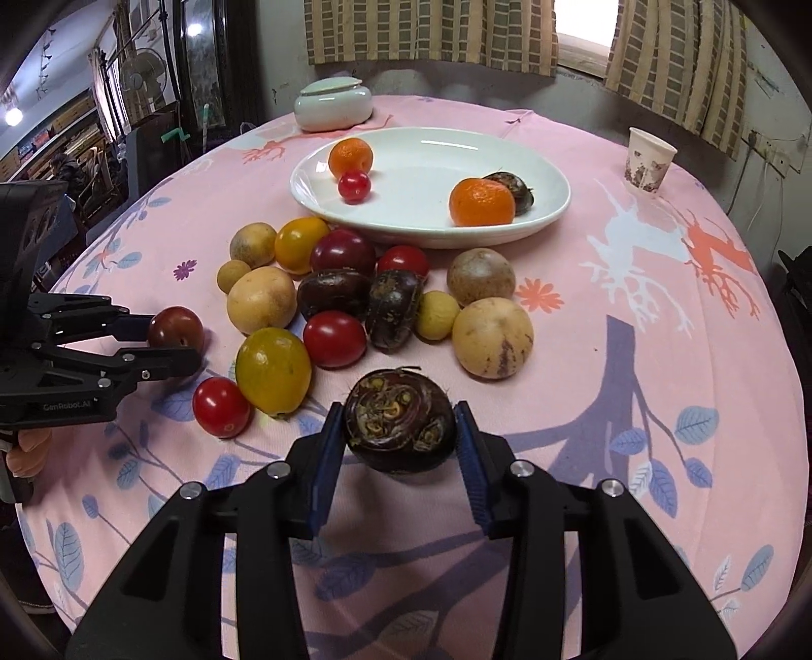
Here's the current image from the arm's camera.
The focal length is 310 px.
Between the paper cup near (647,179) and the white oval ceramic plate near (418,166), how far is it?
(1) 54 centimeters (2) 30 centimeters (3) 17 centimeters
2

Find the distance between the red cherry tomato near (221,408) and the camera.
(1) 4 centimeters (2) 9 centimeters (3) 13 centimeters (4) 6 centimeters
3

how wide would u say the dark wrinkled fruit near (399,416) is
(1) 4 centimeters (2) 7 centimeters
1

Could you estimate how far the dark wrinkled fruit near (399,416) is from the camera?
(1) 18 centimeters (2) 4 centimeters (3) 11 centimeters (4) 6 centimeters
3

The pink cloth near (658,379) and the white oval ceramic plate near (418,166): which is further from the camera?
(1) the pink cloth (2) the white oval ceramic plate
2

Could you estimate how far the paper cup near (647,179) is from the camera?
(1) 27 centimeters (2) 131 centimeters (3) 60 centimeters (4) 13 centimeters
1

